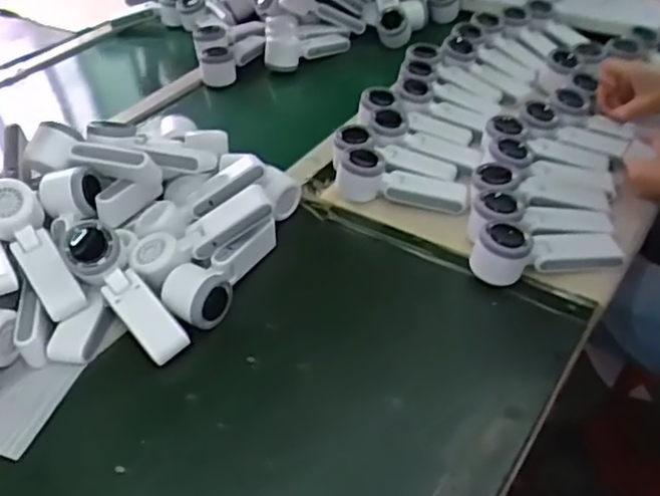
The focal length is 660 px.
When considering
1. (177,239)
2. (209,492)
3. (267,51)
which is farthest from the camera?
(267,51)

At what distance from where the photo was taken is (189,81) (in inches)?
45.10

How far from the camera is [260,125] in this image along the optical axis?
1185 mm

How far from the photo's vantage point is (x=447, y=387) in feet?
2.038

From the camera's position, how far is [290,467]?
57.7 centimetres

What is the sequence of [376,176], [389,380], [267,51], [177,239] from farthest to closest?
[267,51], [376,176], [177,239], [389,380]

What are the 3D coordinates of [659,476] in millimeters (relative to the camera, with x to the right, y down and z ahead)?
(589, 408, 1177)

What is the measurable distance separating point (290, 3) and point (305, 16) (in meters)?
0.037

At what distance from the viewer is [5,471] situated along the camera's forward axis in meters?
0.577

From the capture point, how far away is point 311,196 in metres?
0.857

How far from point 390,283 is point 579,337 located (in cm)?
21.0

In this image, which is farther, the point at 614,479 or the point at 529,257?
the point at 614,479

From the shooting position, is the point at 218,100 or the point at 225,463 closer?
the point at 225,463

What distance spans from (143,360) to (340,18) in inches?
31.83

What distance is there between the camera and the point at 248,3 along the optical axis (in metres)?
1.285

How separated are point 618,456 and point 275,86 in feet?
3.155

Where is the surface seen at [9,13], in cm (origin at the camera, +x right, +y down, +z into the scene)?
(-73.6, -53.8, 151.2)

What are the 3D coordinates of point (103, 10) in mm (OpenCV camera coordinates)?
(-503, -527, 1464)

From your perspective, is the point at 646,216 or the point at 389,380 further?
the point at 646,216

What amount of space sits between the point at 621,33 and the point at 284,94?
55.6 centimetres

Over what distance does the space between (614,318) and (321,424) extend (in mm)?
414

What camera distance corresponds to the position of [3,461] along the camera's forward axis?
58.3 centimetres

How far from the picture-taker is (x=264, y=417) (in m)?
0.613
